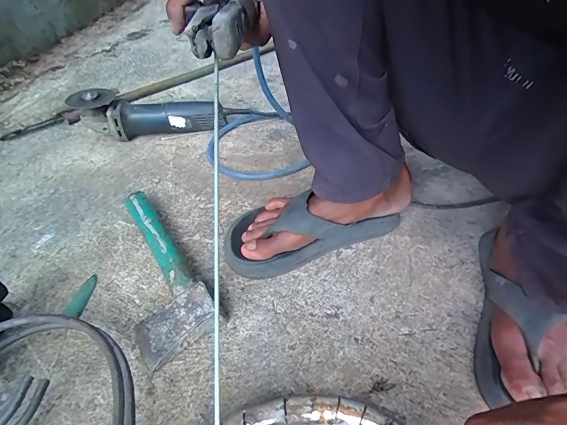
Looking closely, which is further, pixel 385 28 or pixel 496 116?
pixel 496 116

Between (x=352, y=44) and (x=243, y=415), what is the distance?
1.014ft

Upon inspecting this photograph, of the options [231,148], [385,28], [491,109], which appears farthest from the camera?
[231,148]

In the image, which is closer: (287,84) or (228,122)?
(287,84)

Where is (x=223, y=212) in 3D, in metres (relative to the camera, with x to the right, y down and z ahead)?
(-0.092, 0.000, 0.529)

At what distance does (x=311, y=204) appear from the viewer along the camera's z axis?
0.433 metres

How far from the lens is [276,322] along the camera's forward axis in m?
0.396

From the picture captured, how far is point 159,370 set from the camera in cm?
35.5

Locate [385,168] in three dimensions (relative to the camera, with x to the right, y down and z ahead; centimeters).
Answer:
(11.4, -4.9, 39.4)

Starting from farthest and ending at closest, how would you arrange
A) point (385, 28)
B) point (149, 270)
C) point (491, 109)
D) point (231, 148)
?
1. point (231, 148)
2. point (149, 270)
3. point (491, 109)
4. point (385, 28)

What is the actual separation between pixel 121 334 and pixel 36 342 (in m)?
0.096

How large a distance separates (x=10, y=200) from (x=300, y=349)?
0.537 meters

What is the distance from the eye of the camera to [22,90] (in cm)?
89.5

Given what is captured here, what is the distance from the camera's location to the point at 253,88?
867mm

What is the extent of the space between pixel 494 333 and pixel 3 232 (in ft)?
2.148

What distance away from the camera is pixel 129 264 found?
459 mm

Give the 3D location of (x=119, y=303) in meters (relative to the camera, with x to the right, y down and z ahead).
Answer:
(-0.201, 0.111, 0.417)

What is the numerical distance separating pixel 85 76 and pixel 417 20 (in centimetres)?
97.1

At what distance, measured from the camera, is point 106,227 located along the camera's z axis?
0.511 m

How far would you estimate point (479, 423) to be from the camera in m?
0.168

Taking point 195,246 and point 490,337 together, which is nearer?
point 490,337

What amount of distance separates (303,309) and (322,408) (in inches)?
6.04

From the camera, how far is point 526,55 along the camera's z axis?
1.016 ft
